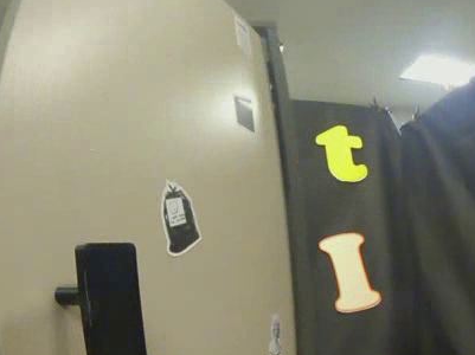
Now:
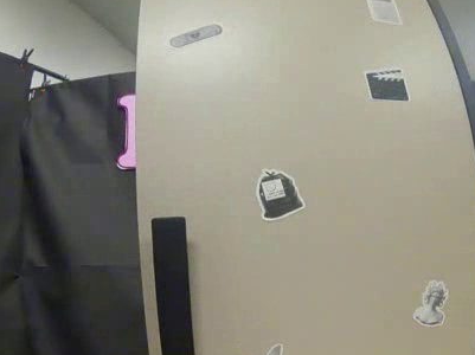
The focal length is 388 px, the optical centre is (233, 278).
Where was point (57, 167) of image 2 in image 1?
out of view
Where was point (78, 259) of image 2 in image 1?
out of view
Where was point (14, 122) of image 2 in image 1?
out of view
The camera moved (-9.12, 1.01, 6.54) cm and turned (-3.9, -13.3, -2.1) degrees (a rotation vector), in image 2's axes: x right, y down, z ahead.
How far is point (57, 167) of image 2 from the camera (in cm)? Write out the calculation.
In image 1: out of view, so can't triangulate
Depth ≈ 100.3 cm
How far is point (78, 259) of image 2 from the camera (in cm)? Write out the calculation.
In image 1: out of view, so can't triangulate
Depth ≈ 95.2 cm
